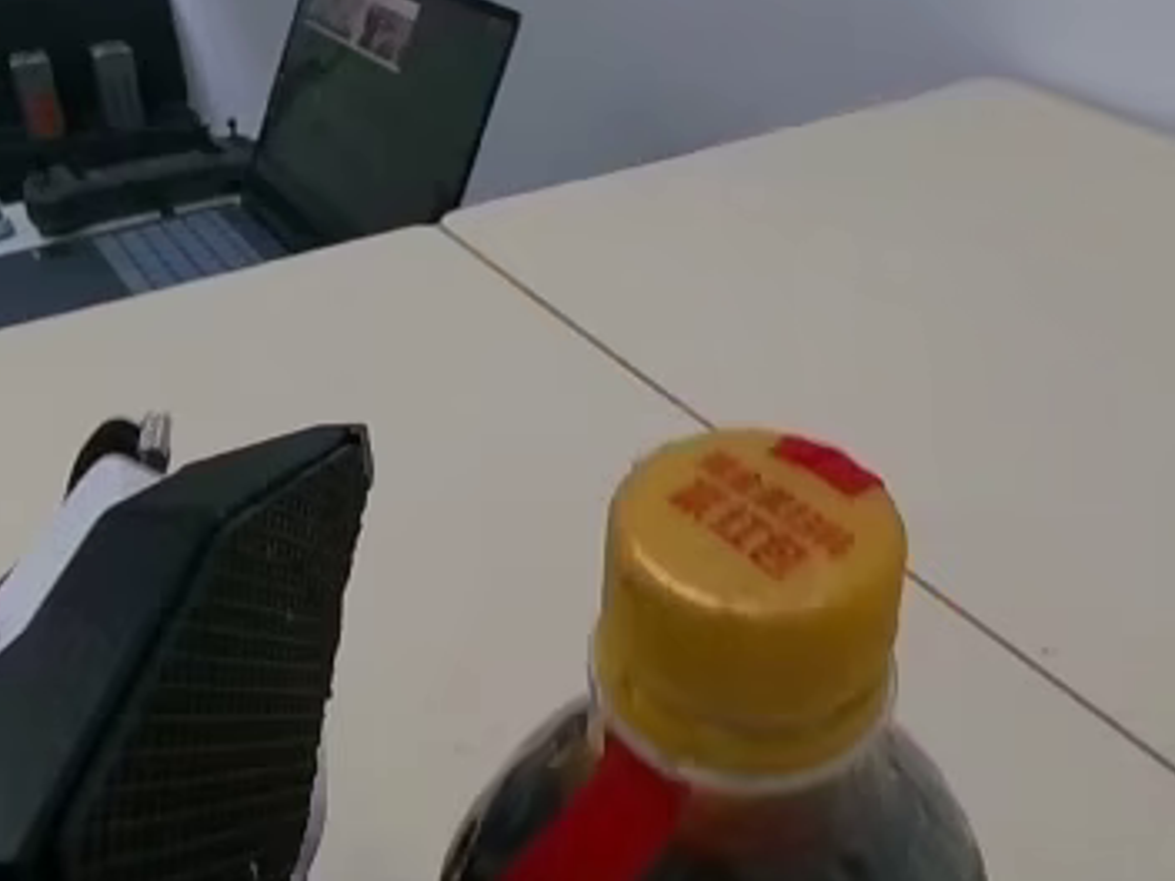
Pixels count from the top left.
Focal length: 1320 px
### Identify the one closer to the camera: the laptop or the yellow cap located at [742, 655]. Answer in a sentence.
Pretty sure it's the yellow cap.

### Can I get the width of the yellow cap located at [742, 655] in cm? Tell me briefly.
Best guess: 2.2 centimetres.

